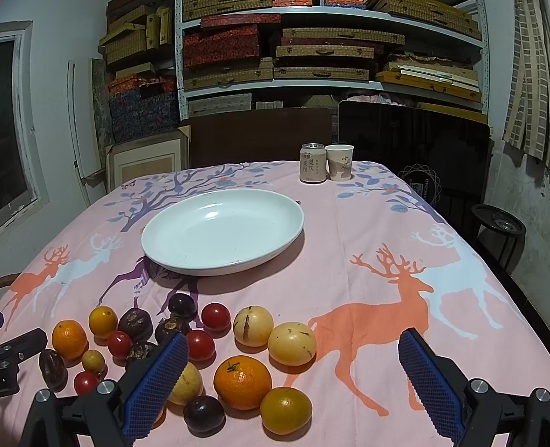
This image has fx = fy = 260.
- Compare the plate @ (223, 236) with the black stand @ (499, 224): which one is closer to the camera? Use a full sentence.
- Looking at the plate @ (223, 236) and the black stand @ (499, 224), the camera sits closer to the plate.
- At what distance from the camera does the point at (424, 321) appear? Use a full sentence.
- From the lens, the point at (424, 321) is about 23.3 cm away.
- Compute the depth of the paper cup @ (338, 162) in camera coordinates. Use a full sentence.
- In this image, the depth of the paper cup @ (338, 162) is roughly 61.6 cm.
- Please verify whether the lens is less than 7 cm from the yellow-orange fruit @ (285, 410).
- Nope
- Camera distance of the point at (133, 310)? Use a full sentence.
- In camera coordinates, the point at (133, 310) has a depth of 25.5 cm.
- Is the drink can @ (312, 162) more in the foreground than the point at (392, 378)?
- Nope
